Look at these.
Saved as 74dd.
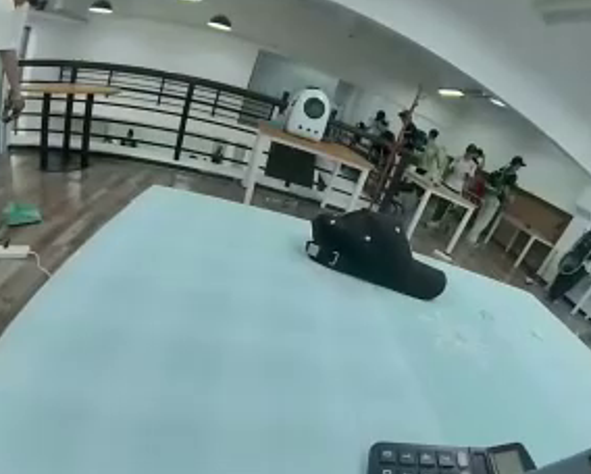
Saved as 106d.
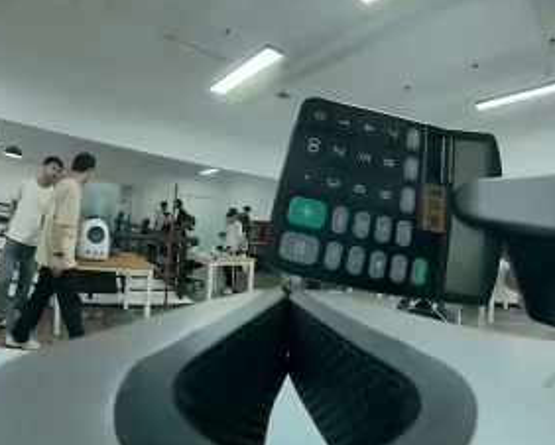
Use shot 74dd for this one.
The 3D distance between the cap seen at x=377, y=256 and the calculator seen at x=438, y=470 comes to 39.5 centimeters.
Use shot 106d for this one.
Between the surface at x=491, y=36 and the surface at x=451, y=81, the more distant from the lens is the surface at x=451, y=81.
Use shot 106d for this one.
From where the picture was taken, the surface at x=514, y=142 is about 383.2 centimeters away.
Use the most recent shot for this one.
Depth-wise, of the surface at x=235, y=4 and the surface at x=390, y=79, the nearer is the surface at x=235, y=4.
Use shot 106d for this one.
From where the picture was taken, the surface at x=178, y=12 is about 272.6 centimeters away.
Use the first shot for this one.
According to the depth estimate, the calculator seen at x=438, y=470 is 18.9 centimeters from the camera.
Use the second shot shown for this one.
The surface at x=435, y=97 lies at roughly 391.2 centimeters from the camera.
